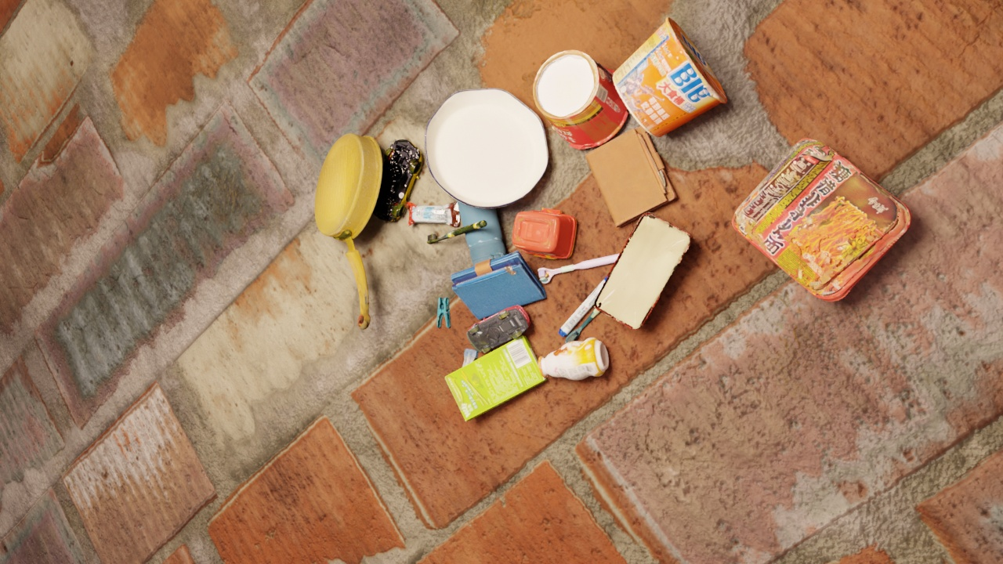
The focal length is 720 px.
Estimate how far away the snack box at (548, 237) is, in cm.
117.0
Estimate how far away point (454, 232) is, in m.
1.22
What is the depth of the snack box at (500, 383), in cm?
121.5
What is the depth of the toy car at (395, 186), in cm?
130.8
